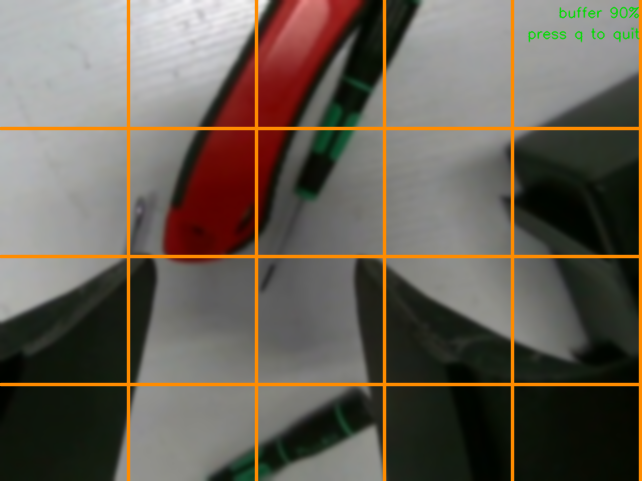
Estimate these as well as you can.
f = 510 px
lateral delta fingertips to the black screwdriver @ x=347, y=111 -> 34 millimetres to the right
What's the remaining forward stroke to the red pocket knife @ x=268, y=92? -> approx. 66 millimetres
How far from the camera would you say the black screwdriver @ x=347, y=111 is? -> approx. 193 millimetres
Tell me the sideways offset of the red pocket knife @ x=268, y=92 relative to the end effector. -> 4 millimetres to the right
